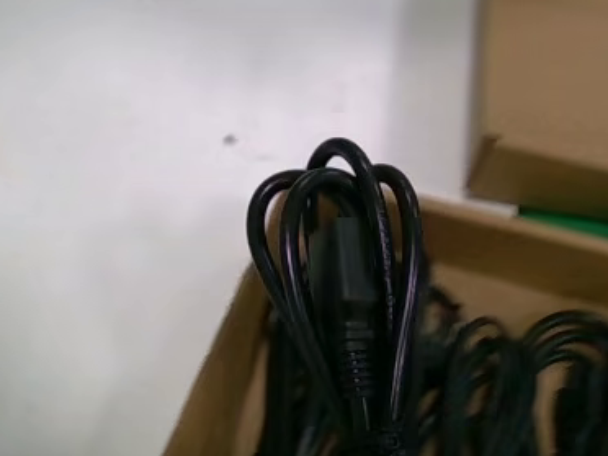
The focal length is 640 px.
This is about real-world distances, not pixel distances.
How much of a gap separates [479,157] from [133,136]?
0.191 metres

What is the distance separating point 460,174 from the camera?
1.178ft

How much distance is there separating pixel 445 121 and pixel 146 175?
0.174 meters

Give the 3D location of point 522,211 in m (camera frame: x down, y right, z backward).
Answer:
(-0.009, 0.120, -0.346)

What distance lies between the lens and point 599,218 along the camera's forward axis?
1.103 ft

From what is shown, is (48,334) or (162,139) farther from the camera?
(162,139)

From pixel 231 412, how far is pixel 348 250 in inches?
5.64

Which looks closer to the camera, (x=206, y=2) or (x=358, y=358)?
(x=358, y=358)

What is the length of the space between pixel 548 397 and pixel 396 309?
0.592ft

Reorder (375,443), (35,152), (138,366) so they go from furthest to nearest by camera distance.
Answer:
1. (35,152)
2. (138,366)
3. (375,443)

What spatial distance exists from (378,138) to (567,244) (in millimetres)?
129

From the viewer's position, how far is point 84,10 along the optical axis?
412 millimetres

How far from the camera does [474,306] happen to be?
318mm

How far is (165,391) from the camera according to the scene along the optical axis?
0.995ft

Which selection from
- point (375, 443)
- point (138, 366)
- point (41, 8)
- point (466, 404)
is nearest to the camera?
point (375, 443)

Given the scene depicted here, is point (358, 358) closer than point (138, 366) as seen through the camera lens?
Yes

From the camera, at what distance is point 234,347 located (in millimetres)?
264

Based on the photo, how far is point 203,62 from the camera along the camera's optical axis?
0.394 meters

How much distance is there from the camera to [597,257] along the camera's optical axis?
11.34 inches

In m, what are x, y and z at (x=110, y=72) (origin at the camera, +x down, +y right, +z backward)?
(-0.092, -0.114, -0.389)

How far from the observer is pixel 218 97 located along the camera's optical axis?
0.382m

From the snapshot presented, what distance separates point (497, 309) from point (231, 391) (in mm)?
139

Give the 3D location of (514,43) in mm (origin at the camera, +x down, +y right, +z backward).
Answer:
(-118, 135, -406)
